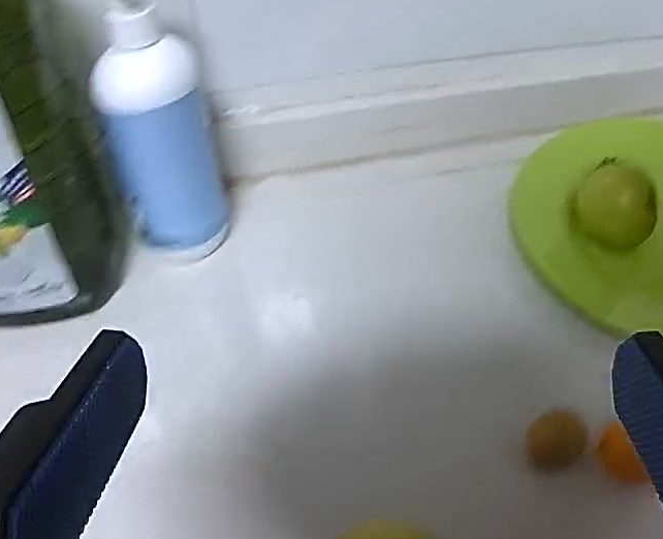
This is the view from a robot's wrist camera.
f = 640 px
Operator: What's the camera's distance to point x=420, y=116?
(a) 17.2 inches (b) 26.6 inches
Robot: a
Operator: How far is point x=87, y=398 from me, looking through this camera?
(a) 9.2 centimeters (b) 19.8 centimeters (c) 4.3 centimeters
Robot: a
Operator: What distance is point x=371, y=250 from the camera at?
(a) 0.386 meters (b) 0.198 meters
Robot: a
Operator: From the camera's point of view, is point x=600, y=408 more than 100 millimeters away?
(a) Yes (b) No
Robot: a
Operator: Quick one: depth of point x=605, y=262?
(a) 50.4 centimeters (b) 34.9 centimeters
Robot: b
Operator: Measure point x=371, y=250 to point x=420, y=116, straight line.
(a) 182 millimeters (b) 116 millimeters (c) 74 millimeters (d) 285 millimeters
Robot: b
